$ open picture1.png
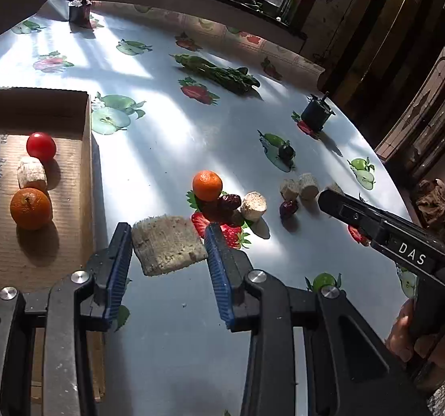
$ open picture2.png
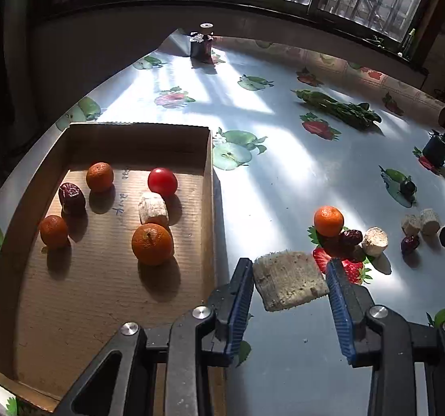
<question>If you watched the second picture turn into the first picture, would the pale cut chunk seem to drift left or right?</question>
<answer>Left.</answer>
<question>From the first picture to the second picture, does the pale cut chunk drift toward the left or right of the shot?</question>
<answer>Right.</answer>
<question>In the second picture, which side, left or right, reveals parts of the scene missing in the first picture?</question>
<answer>Left.</answer>
